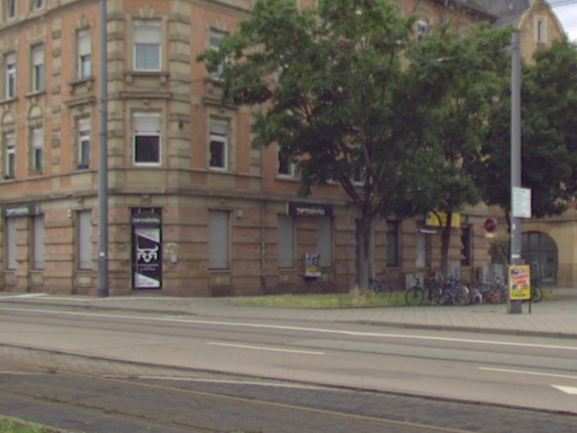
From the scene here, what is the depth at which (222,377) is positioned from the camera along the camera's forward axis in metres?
11.3

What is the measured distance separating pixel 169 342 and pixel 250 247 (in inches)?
766

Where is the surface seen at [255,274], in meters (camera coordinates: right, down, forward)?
(-1.34, 2.37, 36.60)

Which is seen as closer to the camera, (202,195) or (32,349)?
(32,349)

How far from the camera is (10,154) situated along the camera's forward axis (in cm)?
4008

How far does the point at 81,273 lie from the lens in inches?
1406

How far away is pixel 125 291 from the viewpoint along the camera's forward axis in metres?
33.7

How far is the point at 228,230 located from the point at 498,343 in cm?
2016

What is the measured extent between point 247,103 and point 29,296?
13.8m

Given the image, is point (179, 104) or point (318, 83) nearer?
point (318, 83)

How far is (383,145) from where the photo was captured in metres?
29.6

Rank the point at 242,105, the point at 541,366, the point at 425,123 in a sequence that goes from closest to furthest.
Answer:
the point at 541,366, the point at 425,123, the point at 242,105

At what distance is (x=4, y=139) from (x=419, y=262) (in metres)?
21.3

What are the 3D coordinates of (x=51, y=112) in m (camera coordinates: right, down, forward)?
(-9.81, -4.20, 37.03)

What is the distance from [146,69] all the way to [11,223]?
10.5 metres

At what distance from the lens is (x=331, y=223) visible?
134 ft

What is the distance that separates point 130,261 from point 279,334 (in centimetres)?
1592

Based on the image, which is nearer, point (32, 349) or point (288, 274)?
point (32, 349)

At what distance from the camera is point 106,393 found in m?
10.1

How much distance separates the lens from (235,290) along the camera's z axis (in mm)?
35772

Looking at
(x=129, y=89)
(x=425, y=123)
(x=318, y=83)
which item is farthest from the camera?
(x=129, y=89)

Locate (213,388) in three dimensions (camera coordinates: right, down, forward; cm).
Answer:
(-89, 200, 1039)

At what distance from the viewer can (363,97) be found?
30.1 meters
